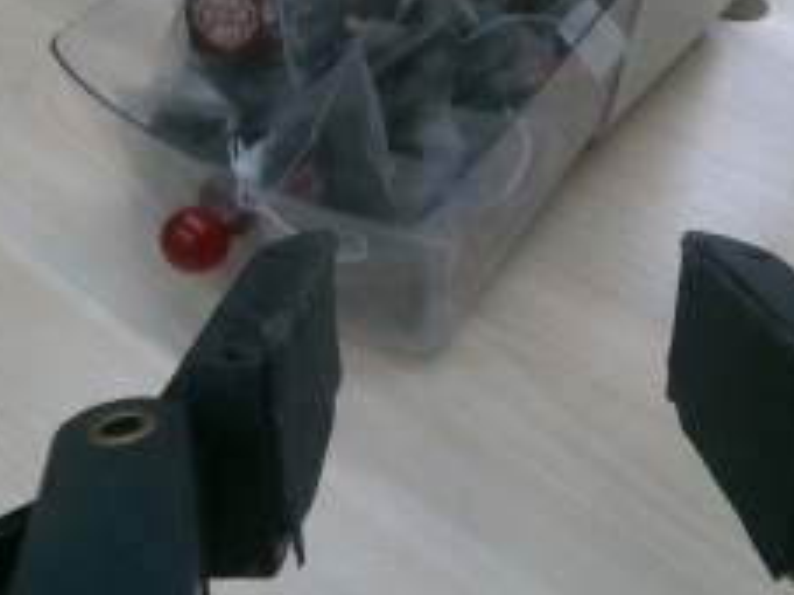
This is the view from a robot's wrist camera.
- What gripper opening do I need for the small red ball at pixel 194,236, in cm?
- 1.6 cm
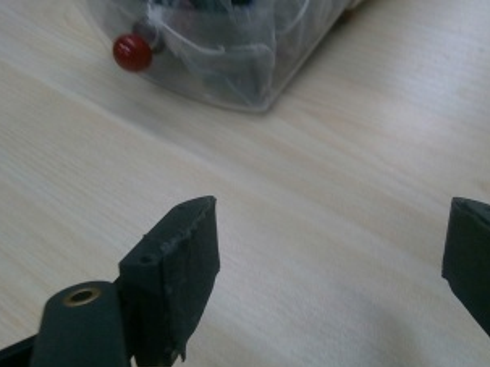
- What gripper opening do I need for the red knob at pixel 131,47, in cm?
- 1.7 cm
